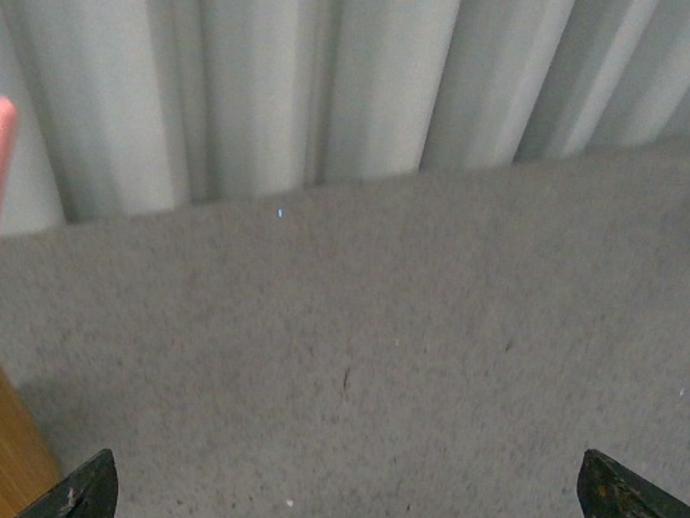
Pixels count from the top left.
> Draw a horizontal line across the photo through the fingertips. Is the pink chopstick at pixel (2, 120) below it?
no
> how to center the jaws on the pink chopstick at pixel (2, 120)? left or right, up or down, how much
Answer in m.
0.110 m left; 0.039 m up
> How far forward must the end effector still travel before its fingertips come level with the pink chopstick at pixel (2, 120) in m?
0.131 m
